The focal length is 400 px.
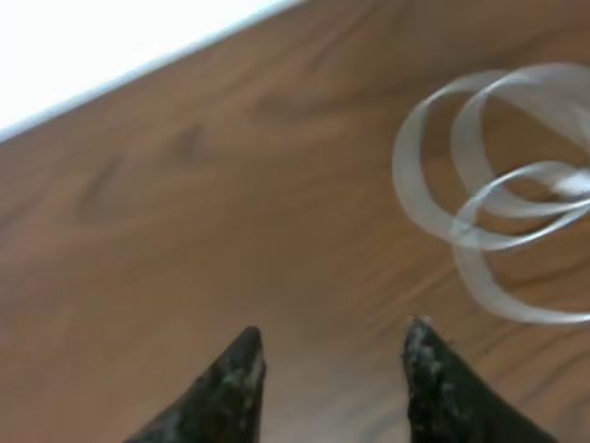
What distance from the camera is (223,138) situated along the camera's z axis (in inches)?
12.28

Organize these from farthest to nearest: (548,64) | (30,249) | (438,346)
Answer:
(30,249)
(548,64)
(438,346)

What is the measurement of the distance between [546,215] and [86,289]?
33.9cm

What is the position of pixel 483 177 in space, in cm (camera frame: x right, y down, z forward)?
(12.7, -2.9, 25.8)

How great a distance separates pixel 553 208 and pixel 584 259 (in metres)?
0.04

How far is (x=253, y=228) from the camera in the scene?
0.968 feet

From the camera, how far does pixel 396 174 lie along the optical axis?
27.3 cm

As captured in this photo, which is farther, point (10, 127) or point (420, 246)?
point (10, 127)

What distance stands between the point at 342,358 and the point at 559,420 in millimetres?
136

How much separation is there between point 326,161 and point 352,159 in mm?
19

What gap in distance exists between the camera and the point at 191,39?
325mm

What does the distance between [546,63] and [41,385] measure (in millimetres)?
440

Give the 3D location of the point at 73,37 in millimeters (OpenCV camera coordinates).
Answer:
(-156, -130, 291)

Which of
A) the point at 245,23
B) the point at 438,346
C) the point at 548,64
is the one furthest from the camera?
the point at 245,23

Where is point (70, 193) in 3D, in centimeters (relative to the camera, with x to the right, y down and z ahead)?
(-18.4, -2.3, 34.1)

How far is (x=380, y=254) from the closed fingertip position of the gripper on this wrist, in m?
0.18

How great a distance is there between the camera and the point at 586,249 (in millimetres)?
236

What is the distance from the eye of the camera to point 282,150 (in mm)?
298

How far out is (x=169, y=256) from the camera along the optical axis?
1.016 ft

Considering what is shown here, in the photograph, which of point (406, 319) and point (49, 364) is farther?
point (49, 364)

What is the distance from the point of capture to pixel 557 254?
0.24 meters

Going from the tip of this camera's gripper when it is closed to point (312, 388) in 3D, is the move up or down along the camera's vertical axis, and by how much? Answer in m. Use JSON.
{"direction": "down", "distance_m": 0.078}

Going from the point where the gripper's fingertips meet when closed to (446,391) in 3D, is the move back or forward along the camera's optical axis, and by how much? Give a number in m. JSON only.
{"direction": "back", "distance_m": 0.032}

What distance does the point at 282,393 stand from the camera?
273mm

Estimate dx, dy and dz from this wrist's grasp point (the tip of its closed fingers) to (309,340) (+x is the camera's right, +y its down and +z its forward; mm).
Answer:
(3, 47, 178)

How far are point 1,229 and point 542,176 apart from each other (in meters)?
0.42

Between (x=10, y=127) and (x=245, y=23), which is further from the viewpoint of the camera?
(x=10, y=127)
